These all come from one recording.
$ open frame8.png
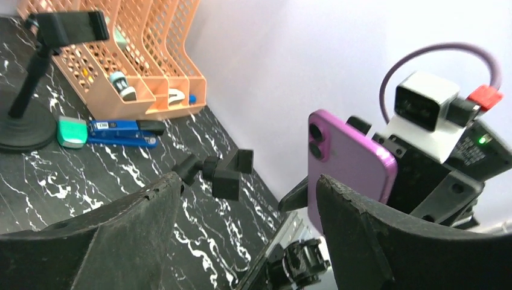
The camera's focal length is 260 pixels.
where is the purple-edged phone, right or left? right
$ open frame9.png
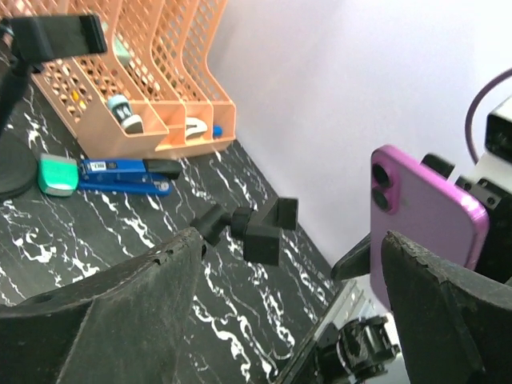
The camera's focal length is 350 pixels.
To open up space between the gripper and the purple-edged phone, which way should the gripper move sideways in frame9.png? left
